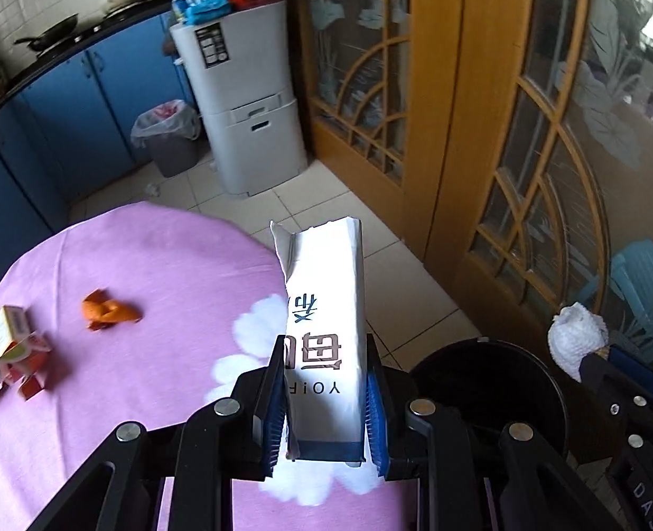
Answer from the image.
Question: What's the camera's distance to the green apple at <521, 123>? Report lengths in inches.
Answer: I don't see a green apple.

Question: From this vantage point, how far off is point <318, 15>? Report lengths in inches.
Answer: 30.6 in or so.

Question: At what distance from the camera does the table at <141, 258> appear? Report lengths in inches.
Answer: The camera is 10.1 in from the table at <141, 258>.

